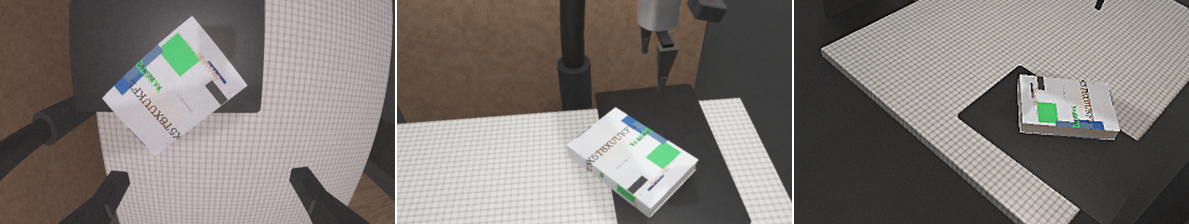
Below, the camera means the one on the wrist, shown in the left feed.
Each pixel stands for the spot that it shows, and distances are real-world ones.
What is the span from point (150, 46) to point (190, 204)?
1.255ft

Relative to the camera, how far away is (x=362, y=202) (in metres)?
1.024

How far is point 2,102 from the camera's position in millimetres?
398

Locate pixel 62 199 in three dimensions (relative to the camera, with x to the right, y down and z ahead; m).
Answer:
(-0.570, 0.373, 0.681)

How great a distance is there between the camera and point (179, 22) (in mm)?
353

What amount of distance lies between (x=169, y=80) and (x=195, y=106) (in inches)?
2.61

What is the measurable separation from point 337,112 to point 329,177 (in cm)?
18.9

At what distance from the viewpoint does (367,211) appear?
3.040 ft

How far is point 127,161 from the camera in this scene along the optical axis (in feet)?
1.475

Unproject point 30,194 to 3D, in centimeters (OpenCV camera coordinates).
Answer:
(-56.9, 28.4, 49.2)

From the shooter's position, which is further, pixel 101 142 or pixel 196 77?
pixel 101 142

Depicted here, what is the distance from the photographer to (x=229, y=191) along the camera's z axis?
46.8 cm

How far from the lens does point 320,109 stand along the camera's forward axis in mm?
400

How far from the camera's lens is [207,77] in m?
0.350

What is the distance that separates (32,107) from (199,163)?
581 mm

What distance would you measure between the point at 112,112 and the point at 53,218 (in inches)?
23.77

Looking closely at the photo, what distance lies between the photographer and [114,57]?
0.376 metres

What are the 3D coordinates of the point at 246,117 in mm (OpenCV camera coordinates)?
(100, 13, 409)

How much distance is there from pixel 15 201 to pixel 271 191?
2.498 feet
